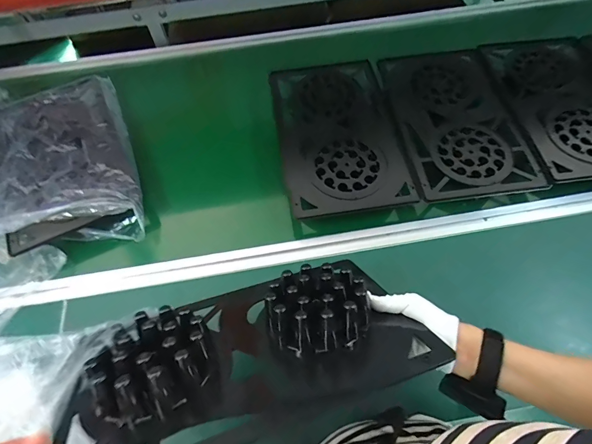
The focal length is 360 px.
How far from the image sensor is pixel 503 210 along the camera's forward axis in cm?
69.9

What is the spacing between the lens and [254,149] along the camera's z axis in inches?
29.43

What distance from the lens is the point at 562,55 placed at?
0.798 m

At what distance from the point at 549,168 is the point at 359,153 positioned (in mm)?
364

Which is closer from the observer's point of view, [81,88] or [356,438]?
[356,438]

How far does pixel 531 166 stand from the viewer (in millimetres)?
688

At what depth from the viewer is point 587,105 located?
73.0 centimetres

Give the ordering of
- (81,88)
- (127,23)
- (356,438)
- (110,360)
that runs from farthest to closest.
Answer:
(127,23)
(81,88)
(356,438)
(110,360)

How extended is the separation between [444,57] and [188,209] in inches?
26.48

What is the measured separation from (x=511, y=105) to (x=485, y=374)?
610 mm

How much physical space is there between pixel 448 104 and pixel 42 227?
33.20 inches

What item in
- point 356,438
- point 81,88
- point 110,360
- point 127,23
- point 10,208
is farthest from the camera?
point 127,23

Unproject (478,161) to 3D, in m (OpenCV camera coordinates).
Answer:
(0.361, -0.121, 0.705)

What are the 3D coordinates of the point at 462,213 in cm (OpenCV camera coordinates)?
(32.8, -1.7, 70.0)

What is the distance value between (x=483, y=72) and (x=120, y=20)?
1018 mm

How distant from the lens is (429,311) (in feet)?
1.438

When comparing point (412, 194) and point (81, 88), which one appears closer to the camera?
point (412, 194)

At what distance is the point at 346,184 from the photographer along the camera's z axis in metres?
0.689

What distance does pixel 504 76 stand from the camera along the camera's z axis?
2.417 feet

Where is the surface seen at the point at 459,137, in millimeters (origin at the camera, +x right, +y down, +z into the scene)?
(335, -173, 732)

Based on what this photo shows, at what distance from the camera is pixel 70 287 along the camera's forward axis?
0.650 m

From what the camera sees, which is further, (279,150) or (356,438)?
(279,150)

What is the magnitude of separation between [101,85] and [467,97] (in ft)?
2.718
